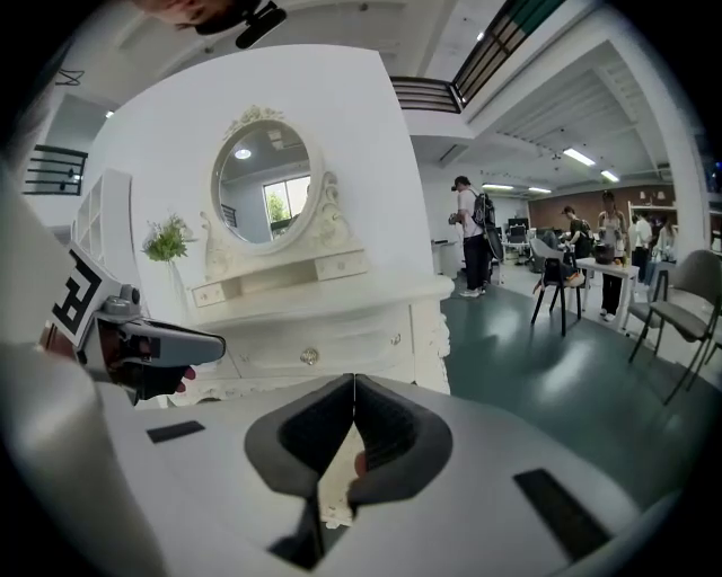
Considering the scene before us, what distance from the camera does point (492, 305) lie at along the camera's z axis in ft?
5.657

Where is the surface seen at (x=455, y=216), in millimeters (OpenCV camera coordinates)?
(1272, -982, 1997)

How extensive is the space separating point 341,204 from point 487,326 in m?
1.636

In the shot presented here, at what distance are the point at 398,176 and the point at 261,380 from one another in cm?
82.6

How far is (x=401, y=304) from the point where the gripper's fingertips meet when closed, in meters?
0.206

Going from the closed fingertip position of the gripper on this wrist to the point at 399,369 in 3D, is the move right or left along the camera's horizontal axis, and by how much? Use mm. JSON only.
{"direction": "right", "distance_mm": 91}

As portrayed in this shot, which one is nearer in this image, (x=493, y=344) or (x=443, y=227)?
(x=493, y=344)

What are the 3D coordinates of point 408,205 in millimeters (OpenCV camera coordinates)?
(204, -350, 646)

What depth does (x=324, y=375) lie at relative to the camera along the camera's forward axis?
0.320 metres

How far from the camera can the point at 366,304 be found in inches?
10.85

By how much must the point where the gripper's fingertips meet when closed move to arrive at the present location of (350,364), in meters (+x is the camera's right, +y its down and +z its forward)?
(-0.010, 0.087, 0.202)

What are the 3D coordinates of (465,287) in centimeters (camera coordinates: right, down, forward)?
(167.9, -4.4, 246.0)

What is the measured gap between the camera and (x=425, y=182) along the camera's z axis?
2.878m

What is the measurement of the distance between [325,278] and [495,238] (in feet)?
7.281

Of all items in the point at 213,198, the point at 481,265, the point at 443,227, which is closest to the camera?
the point at 213,198

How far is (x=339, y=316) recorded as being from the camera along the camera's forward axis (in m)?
0.279

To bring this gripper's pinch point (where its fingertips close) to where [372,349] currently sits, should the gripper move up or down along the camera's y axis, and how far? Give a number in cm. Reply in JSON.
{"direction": "down", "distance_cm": 5.5}

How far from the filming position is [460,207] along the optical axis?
5.914 ft

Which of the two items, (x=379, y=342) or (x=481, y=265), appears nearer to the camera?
(x=379, y=342)

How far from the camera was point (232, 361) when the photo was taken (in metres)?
0.322

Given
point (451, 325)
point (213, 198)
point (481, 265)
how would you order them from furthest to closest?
point (481, 265) > point (451, 325) > point (213, 198)

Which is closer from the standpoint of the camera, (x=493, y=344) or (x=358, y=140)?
(x=358, y=140)

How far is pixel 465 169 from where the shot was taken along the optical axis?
9.353ft

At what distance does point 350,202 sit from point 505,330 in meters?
1.623

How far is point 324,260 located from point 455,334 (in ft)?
4.589

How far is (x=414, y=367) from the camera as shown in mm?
350

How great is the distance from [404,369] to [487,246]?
85.78 inches
